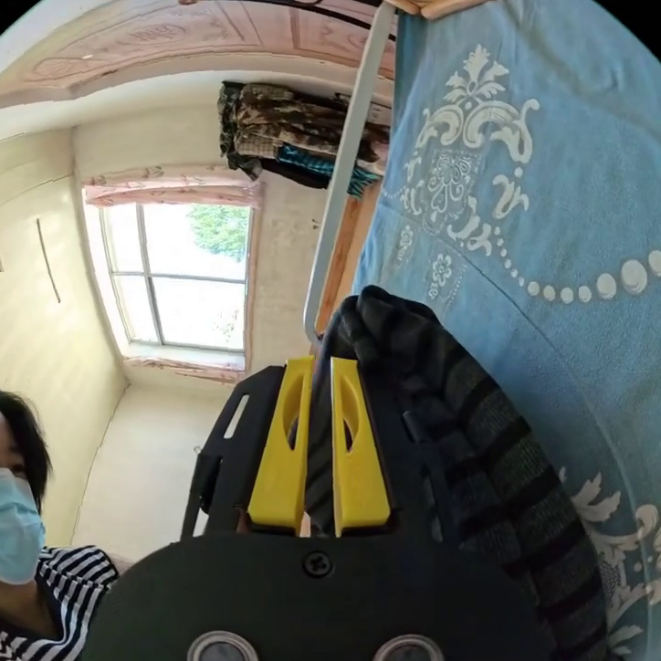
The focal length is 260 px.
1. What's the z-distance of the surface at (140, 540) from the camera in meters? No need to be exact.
1.7
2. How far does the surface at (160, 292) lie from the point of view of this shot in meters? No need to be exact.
2.7
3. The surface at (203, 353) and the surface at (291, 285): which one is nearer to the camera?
surface at (291, 285)
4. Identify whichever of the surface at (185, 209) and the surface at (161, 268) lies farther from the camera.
surface at (161, 268)
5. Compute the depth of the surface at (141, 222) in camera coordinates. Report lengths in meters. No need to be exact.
2.1
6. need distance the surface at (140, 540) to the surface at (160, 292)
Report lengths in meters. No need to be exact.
2.9
